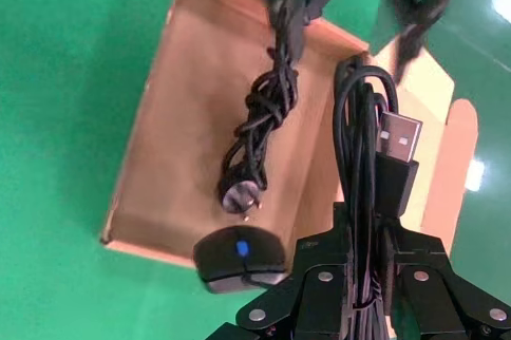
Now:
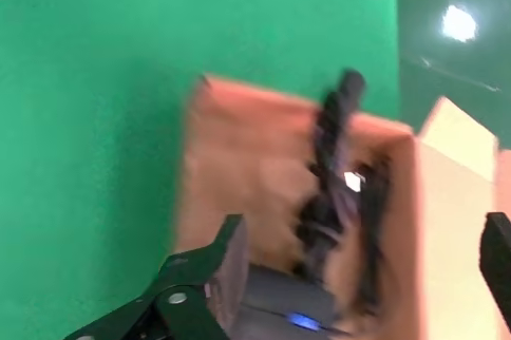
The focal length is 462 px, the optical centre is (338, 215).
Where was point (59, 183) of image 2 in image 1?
[62, 9]
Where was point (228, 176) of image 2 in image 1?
[203, 46]
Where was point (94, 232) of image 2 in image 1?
[82, 57]
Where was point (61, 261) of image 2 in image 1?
[52, 71]
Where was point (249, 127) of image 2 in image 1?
[230, 10]
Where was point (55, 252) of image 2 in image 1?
[48, 63]
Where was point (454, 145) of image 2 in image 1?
[412, 77]
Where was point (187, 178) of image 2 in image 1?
[167, 37]
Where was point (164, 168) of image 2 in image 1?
[150, 23]
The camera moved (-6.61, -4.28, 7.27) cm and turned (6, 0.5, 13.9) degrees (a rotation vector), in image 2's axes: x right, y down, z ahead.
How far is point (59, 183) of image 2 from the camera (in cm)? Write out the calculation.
Same point in image 1: (62, 9)
Lens distortion: small
Corrected for the turn = (62, 9) rotated by (-6, -0.5, -13.9) degrees = (31, 133)
Disparity in y = 133 - 183 = -50 px
Pixels from centre = 133 - 215 = -82 px
Depth = (focal length * move down - pixels from centre * move ahead) / disparity = (462 * (-4.28) - (-82) * 7.27) / (-50) = (-1977.36 - (-596.14)) / (-50) = -1381.22 / (-50) = 27.6 cm
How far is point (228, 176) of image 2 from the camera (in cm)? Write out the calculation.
Same point in image 1: (203, 46)
Lens distortion: small
Corrected for the turn = (203, 46) rotated by (-6, -0.5, -13.9) degrees = (172, 135)
Disparity in x = 172 - 228 = -56 px
Pixels from centre = 172 - 338 = -166 px
Depth = (focal length * move right - pixels from centre * move ahead) / disparity = (462 * (-6.61) - (-166) * 7.27) / (-56) = (-3053.82 - (-1206.82)) / (-56) = -1847 / (-56) = 33.0 cm
